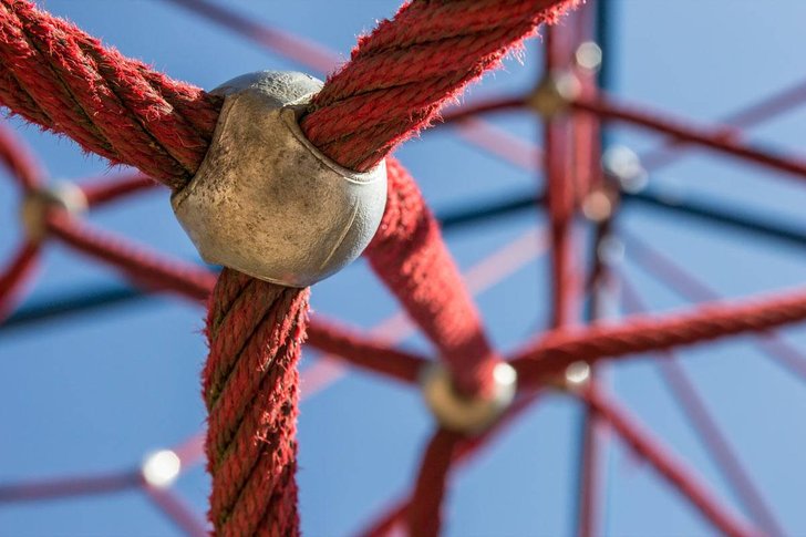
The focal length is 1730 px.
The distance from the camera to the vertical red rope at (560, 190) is 2.43 meters.
